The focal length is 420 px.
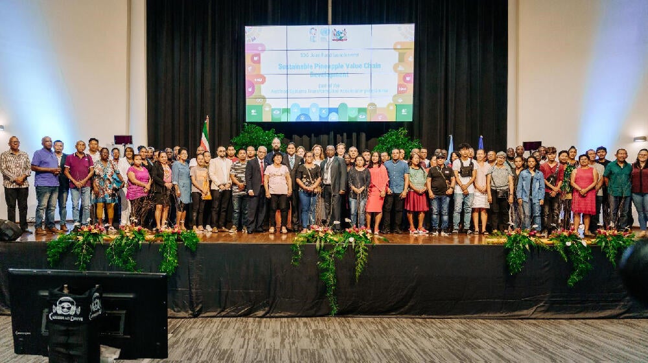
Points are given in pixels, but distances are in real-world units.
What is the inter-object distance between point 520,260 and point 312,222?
310 cm

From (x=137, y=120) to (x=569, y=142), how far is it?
9959mm

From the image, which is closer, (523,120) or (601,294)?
(601,294)

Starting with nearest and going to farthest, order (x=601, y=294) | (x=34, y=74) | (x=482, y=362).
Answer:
(x=482, y=362) < (x=601, y=294) < (x=34, y=74)

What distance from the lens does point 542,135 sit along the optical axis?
31.5ft

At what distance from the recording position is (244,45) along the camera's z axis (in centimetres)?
997

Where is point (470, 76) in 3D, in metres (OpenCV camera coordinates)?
(3.52, -2.52, 10.08)

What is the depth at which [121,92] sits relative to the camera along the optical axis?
9.58 meters

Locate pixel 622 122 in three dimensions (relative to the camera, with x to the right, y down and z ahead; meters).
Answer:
(6.43, -1.26, 9.02)

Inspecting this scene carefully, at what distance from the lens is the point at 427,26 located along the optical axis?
395 inches

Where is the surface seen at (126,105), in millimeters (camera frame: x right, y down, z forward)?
(-4558, -1744, 9664)

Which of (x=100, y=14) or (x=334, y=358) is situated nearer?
(x=334, y=358)

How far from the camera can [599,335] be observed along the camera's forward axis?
3.94 metres

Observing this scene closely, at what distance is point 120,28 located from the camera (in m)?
9.59

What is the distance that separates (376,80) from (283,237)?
201 inches

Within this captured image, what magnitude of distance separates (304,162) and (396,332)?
11.1 feet

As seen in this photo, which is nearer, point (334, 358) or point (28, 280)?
point (28, 280)

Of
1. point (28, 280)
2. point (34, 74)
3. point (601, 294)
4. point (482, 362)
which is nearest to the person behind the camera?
point (28, 280)

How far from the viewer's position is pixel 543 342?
3.72 meters

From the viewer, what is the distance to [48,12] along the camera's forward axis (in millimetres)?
8812

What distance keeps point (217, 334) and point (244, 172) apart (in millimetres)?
3157

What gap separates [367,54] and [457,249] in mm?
6036

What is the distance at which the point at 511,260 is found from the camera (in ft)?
14.3
